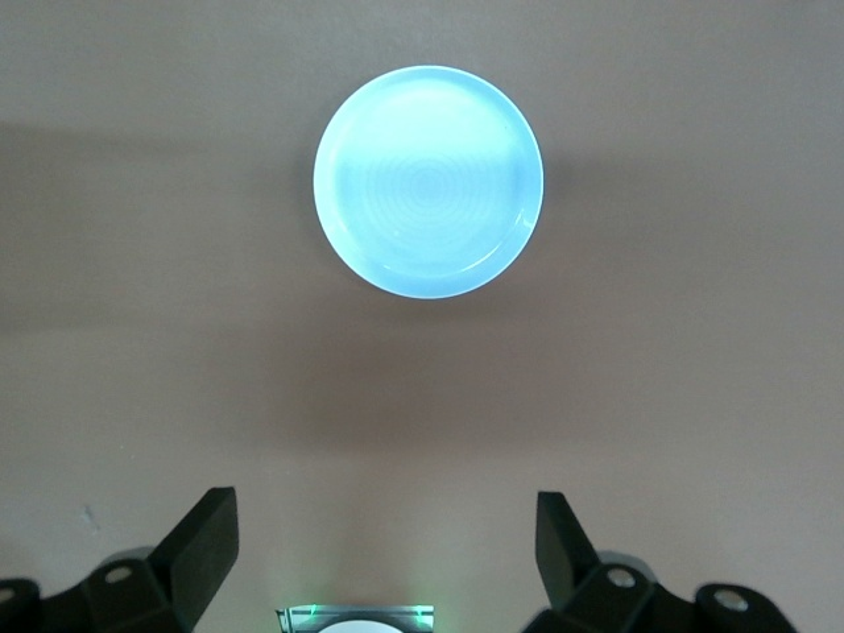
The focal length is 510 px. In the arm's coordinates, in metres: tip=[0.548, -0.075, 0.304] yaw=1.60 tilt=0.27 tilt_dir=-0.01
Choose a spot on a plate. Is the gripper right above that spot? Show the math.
Plate: at (429, 182)
Going straight down, the gripper lands at: (412, 253)
Offset right in the image ≈ 0.016 m
Offset up in the image ≈ 0.062 m
Image right, in the arm's axes = (cos(yaw), sin(yaw)) = (cos(1.60), sin(1.60)) = (-0.029, 1.000)
Image up, in the arm's axes = (-sin(yaw), cos(yaw)) = (-1.000, -0.029)
Move = offset right · image right + offset up · image up = 0.016 · (-0.029, 1.000) + 0.062 · (-1.000, -0.029) = (-0.062, 0.014) m
Target = tip + move = (0.548, -0.075) + (-0.062, 0.014) = (0.486, -0.061) m
Length of the move = √((-0.062)² + 0.014²) = 0.064 m
Lined up (within 0.02 m)? 0.064 ≥ 0.02, so no
